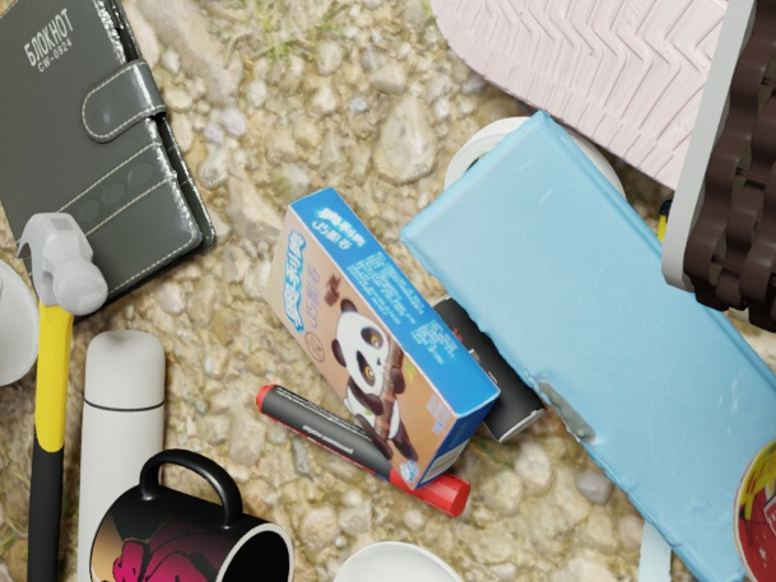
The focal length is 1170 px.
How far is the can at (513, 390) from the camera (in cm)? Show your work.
Edge pixels: (433, 304), (530, 425)
True size ≈ 8.4 cm
Size in the image = sqrt((530 - 433)^2 + (425 - 304)^2) = 155 px
Distance = focal length * true size / size in the image = 1170 * 8.4 / 155 = 63.4 cm
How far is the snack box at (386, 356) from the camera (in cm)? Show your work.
Edge pixels: (283, 221), (464, 448)
True size ≈ 15.9 cm
Size in the image = sqrt((464 - 283)^2 + (448 - 221)^2) = 290 px
Distance = focal length * true size / size in the image = 1170 * 15.9 / 290 = 64.1 cm
